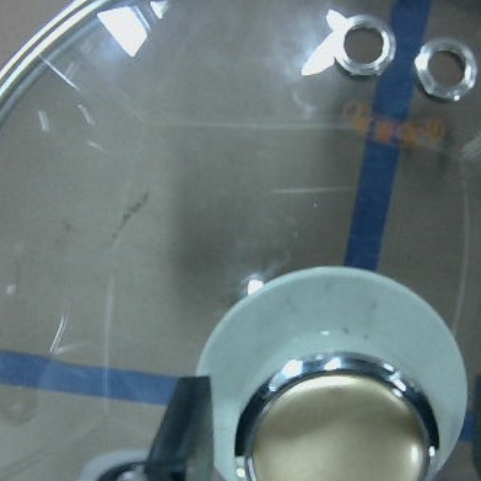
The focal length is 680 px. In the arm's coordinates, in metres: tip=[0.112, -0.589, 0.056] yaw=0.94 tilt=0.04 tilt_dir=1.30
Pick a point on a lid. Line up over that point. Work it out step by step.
Lid: pixel (273, 100)
Where the gripper would land: (344, 413)
Gap right in the picture ~ -0.016 m
Gap up in the picture ~ 0.073 m
Picture right, in the arm's axes = (cos(yaw), sin(yaw)) = (cos(0.94), sin(0.94)) = (0.590, 0.808)
Picture up, in the arm's axes = (-sin(yaw), cos(yaw)) = (-0.808, 0.590)
Move = gap right * picture right + gap up * picture up = -0.016 * (0.590, 0.808) + 0.073 * (-0.808, 0.590) = (-0.068, 0.030) m
Goal = tip + move = (0.112, -0.589) + (-0.068, 0.030) = (0.044, -0.559) m
Length of the move = sqrt((-0.068)**2 + 0.030**2) = 0.074 m
Lined up to begin with (within 0.02 m)? 0.074 >= 0.02, so no
